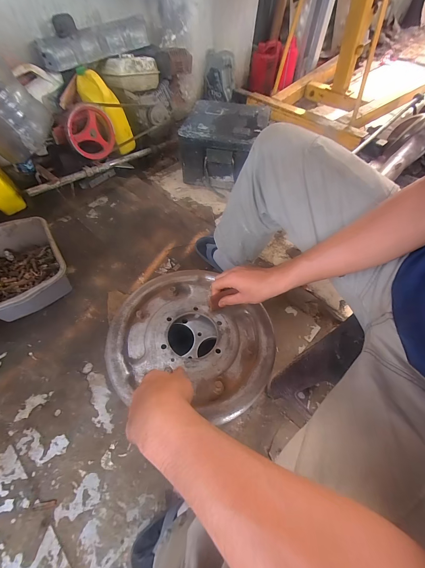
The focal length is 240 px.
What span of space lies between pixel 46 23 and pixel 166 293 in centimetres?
111.3

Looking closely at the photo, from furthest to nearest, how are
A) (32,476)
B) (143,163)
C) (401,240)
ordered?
(143,163), (32,476), (401,240)

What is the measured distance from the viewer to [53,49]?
0.857m

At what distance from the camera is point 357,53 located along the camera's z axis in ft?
4.128

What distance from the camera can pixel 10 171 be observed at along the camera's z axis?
995 millimetres

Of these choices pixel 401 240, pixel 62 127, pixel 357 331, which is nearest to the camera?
pixel 401 240

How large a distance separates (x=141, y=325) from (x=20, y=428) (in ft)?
1.464

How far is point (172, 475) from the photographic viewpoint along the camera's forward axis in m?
0.177

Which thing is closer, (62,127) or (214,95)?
(62,127)

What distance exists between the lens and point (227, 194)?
1.159 metres

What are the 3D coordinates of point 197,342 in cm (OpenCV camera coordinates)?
(-2.9, 11.3, 46.6)

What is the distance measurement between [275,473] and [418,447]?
0.471 feet

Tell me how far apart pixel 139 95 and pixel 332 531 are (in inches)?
53.81

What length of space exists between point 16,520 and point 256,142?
2.951 feet

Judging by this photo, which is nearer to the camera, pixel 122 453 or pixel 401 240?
pixel 401 240

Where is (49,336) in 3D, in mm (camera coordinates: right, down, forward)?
(-486, 157, 720)

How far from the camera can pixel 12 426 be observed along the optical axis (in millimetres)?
589

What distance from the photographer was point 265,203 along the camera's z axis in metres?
0.484

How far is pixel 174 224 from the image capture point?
0.993 m

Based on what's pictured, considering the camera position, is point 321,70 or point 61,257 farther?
point 321,70

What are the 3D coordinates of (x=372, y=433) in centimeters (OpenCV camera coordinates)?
(15.4, 14.4, 23.2)

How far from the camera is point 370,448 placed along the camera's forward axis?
219mm

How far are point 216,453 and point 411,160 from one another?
1.355m
